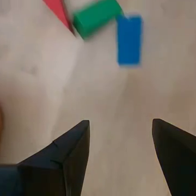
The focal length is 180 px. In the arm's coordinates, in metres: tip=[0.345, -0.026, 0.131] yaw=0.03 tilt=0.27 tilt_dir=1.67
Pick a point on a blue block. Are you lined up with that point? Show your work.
Blue block: pixel (129, 39)
Where the gripper would land: (113, 105)
Error right in the picture ≈ 0.020 m
Error up in the picture ≈ 0.086 m
Picture right, in the arm's axes = (cos(yaw), sin(yaw)) = (cos(0.03), sin(0.03)) = (1.000, 0.030)
Picture up, in the arm's axes = (-sin(yaw), cos(yaw)) = (-0.030, 1.000)
Move = error right × picture right + error up × picture up = 0.020 × (1.000, 0.030) + 0.086 × (-0.030, 1.000) = (0.017, 0.087) m
Target = tip + move = (0.345, -0.026) + (0.017, 0.087) = (0.362, 0.061) m
Length of the move = √(0.017² + 0.087²) = 0.089 m
Lined up (within 0.02 m)? 0.089 ≥ 0.02, so no
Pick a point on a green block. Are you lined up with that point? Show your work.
Green block: pixel (97, 16)
Where the gripper would land: (113, 105)
Error right in the picture ≈ -0.021 m
Error up in the picture ≈ 0.115 m
Picture right, in the arm's axes = (cos(yaw), sin(yaw)) = (cos(0.03), sin(0.03)) = (1.000, 0.030)
Picture up, in the arm's axes = (-sin(yaw), cos(yaw)) = (-0.030, 1.000)
Move = error right × picture right + error up × picture up = -0.021 × (1.000, 0.030) + 0.115 × (-0.030, 1.000) = (-0.024, 0.114) m
Target = tip + move = (0.345, -0.026) + (-0.024, 0.114) = (0.321, 0.088) m
Length of the move = √((-0.024)² + 0.114²) = 0.116 m
Lined up (within 0.02 m)? 0.116 ≥ 0.02, so no
